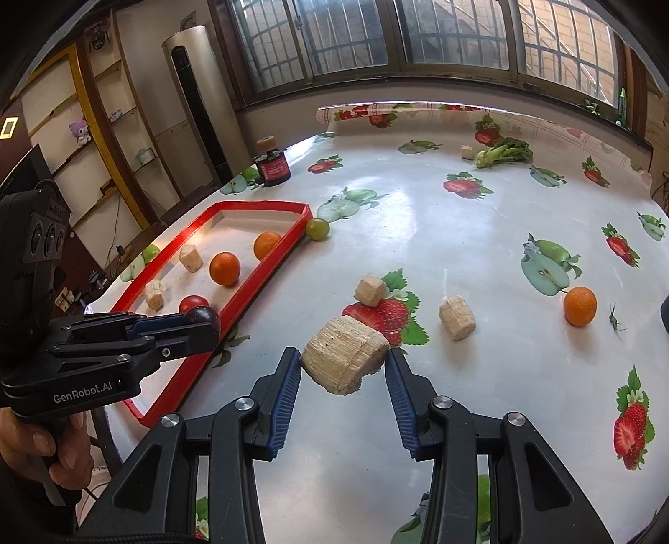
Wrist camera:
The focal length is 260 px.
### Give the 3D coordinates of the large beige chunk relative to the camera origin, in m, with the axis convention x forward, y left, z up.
[0.105, -0.002, -0.030]

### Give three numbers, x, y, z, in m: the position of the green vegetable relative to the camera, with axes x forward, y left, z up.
[0.351, -0.294, 0.242]

